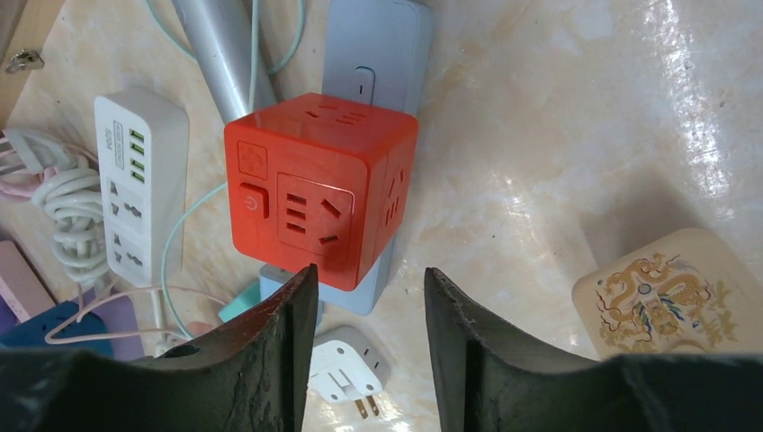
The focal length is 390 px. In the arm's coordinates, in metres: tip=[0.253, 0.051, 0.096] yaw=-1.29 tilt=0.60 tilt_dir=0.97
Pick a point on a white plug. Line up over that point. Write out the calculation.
White plug: pixel (348, 364)
Spot straight below the gripper: (433, 199)
Gap right in the image ≈ -0.053 m
Gap up in the image ≈ -0.134 m
Image right, in the arm's axes = (cos(yaw), sin(yaw)) = (cos(-1.29), sin(-1.29)) = (0.277, -0.961)
Image up, in the arm's axes = (-sin(yaw), cos(yaw)) = (0.961, 0.277)
Move = gap right * image right + gap up * image up = -0.053 * (0.277, -0.961) + (-0.134) * (0.961, 0.277) = (-0.143, 0.014) m
New position = tip + move = (0.253, 0.051) + (-0.143, 0.014) = (0.110, 0.065) m
Length of the move = sqrt((-0.143)^2 + 0.014^2) = 0.144 m
Lined up before the move (within 0.02 m)? 0.144 >= 0.02, so no
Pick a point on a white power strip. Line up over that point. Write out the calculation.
White power strip: pixel (141, 123)
Spot straight below the gripper: (433, 199)
Gap right in the image ≈ -0.179 m
Gap up in the image ≈ 0.035 m
Image right, in the arm's axes = (cos(yaw), sin(yaw)) = (cos(-1.29), sin(-1.29)) = (0.277, -0.961)
Image up, in the arm's axes = (-sin(yaw), cos(yaw)) = (0.961, 0.277)
Move = gap right * image right + gap up * image up = -0.179 * (0.277, -0.961) + 0.035 * (0.961, 0.277) = (-0.016, 0.182) m
New position = tip + move = (0.253, 0.051) + (-0.016, 0.182) = (0.237, 0.233) m
Length of the move = sqrt((-0.016)^2 + 0.182^2) = 0.183 m
Lined up before the move (within 0.02 m)? 0.183 >= 0.02, so no
